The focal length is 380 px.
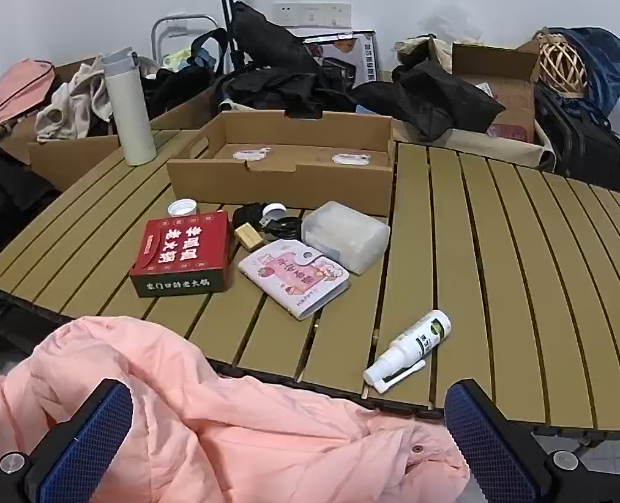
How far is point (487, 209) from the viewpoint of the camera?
20.06 inches

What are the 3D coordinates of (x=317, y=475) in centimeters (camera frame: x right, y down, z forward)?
(0.7, 14.4, 21.1)

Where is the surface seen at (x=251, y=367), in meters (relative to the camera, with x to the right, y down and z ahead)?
(-0.051, 0.102, 0.318)

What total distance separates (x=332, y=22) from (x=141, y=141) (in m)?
0.767

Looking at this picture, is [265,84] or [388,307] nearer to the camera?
[388,307]

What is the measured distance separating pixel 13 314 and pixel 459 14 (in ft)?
4.806

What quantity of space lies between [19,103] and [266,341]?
143.1 cm

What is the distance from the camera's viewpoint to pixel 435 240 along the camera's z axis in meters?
0.459

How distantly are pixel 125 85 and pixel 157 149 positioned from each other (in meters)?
0.172

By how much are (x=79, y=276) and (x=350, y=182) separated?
1.204 ft

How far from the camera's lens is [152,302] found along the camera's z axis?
1.249ft

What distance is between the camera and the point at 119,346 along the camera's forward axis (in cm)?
26.7

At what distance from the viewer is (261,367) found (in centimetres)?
31.8

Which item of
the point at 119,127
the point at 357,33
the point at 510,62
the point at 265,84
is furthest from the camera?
the point at 357,33

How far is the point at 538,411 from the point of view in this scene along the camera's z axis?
269 mm

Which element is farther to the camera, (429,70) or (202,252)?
(429,70)

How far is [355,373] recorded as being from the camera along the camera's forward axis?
31.3cm

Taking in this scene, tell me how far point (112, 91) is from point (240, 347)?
0.510 meters

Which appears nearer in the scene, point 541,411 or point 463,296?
point 541,411

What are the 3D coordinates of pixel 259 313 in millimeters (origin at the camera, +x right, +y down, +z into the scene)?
(-50, 62, 373)

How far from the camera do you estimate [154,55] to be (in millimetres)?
1185

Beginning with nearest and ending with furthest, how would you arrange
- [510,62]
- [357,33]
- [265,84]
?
[510,62] < [265,84] < [357,33]

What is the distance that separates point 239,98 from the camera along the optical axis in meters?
0.839
